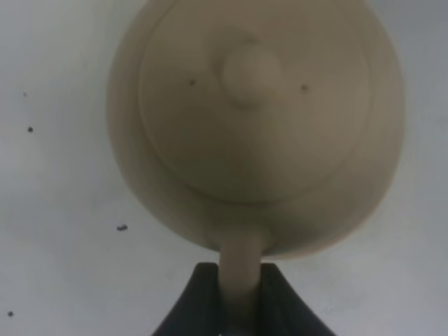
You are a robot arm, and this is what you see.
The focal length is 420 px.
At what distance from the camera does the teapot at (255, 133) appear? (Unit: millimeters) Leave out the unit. 171
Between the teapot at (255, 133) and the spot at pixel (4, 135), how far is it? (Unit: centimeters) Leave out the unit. 11.3
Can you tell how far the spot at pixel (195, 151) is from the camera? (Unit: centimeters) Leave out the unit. 17.2
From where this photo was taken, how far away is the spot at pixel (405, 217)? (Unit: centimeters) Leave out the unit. 19.4
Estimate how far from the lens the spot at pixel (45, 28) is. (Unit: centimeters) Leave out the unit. 18.7
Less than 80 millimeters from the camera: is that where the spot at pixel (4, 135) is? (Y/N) N
